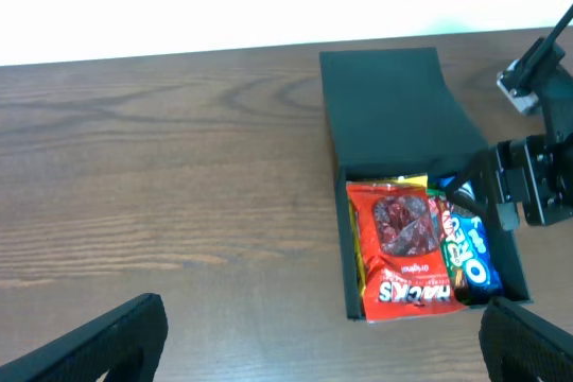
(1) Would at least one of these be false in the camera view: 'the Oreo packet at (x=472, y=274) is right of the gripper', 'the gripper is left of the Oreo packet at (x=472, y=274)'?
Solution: No
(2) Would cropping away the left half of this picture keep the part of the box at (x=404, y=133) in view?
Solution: Yes
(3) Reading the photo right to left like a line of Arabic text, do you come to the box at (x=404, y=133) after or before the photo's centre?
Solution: Before
